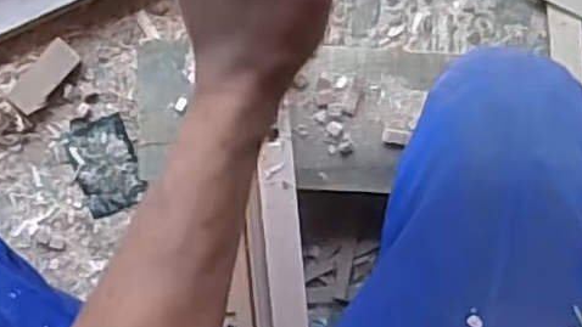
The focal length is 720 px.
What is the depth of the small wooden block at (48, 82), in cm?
64.4
